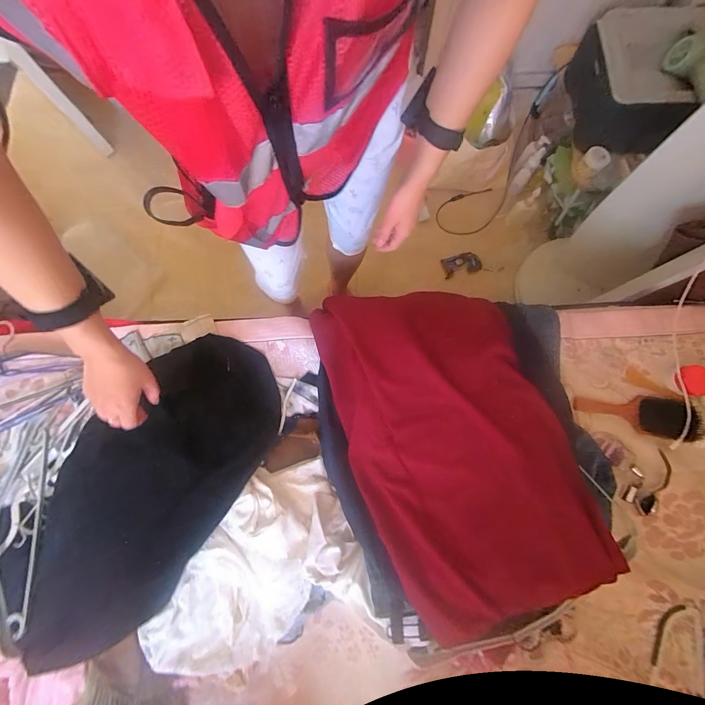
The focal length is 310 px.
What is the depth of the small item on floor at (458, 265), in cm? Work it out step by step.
Edges: (442, 270), (480, 259)
True size across the view ≈ 15.1 cm
Size in the image = √((480 − 442)² + (270 − 259)²) = 40 px
Distance from the camera = focal length × true size ÷ size in the image = 310 × 15.1 ÷ 40 = 117.0 cm
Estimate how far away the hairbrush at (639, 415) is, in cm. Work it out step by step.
Edges: (572, 405), (702, 423)
True size across the view ≈ 27.1 cm
Size in the image = √((702 − 572)² + (423 − 405)²) = 131 px
Distance from the camera = focal length × true size ÷ size in the image = 310 × 27.1 ÷ 131 = 64.1 cm
